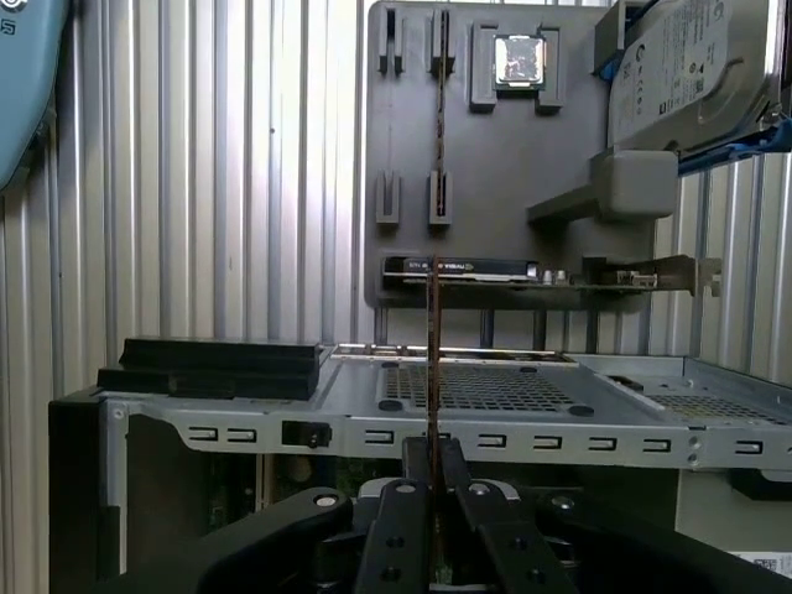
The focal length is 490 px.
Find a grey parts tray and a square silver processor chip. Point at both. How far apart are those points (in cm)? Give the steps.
Grey parts tray: at (517, 147), depth ≈ 34.4 cm
Square silver processor chip: at (517, 52), depth ≈ 32.8 cm
Offset across the image ≈ 6.0 cm
Depth offset = 34.4 - 32.8 = 1.6 cm
Straight-line distance = sqrt(offset across the image^2 + depth offset^2) = sqrt(6.0^2 + 1.6^2) = 6.2 cm
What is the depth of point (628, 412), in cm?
21.0
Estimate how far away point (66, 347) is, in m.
0.353
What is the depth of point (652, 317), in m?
0.362
